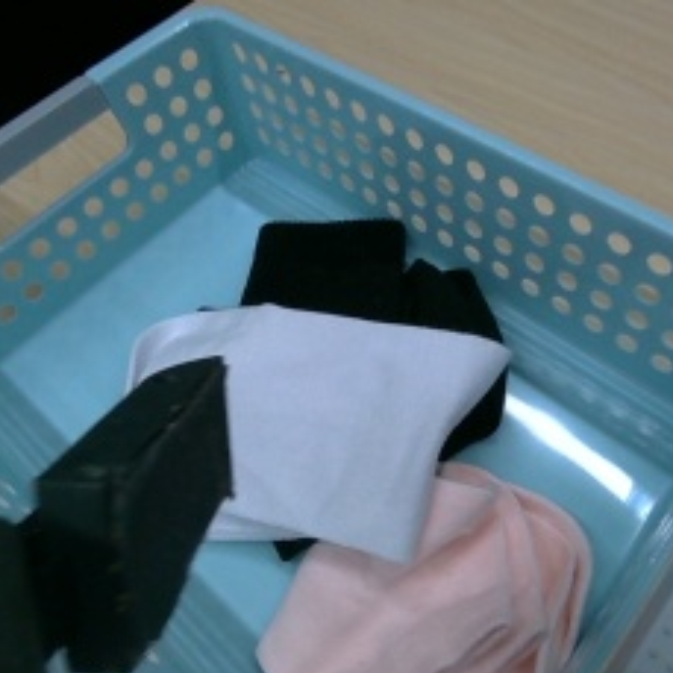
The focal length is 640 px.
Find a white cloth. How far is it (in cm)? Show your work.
Position in the image: (351, 392)
Endpoints: (293, 537), (326, 316)
Apparent span = √((326 - 293)² + (537 - 316)²) = 223 px
True span ≈ 8.0 cm
Distance = focal length × true span / apparent span = 640 × 8.0 / 223 = 23.0 cm
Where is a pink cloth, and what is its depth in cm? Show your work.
Position in the image: (439, 630)
Endpoints: (295, 583), (586, 583)
Apparent span = 586 - 295 = 291 px
True span ≈ 9.8 cm
Distance = focal length × true span / apparent span = 640 × 9.8 / 291 = 21.6 cm
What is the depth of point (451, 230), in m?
0.272
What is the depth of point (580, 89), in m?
0.358
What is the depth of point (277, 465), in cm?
22.5
